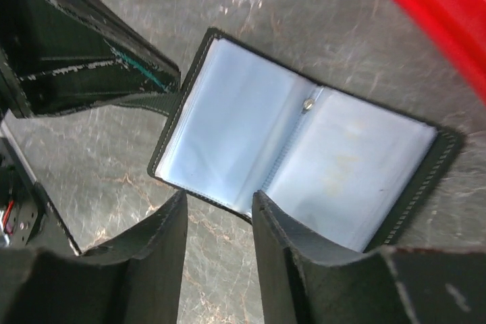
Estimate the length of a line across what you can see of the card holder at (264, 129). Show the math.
Physical size ≈ 14.5 cm
Edges: (178, 102), (419, 205)
Size in the image = √((419 - 178)² + (205 - 102)²) = 262 px
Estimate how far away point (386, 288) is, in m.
0.03
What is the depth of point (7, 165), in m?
0.43
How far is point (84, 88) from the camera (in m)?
0.16
